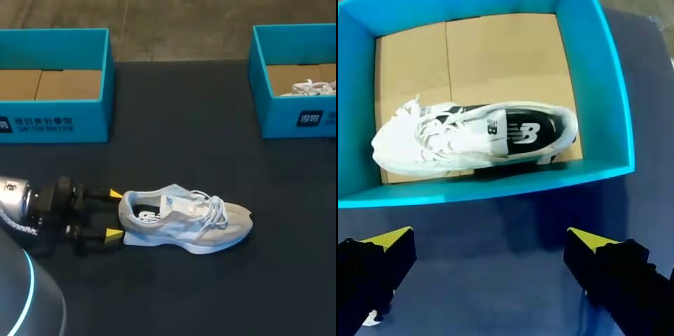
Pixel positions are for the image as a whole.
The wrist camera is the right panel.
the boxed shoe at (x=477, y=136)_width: 7.6 cm.
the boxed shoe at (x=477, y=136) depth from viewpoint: 23.8 cm.
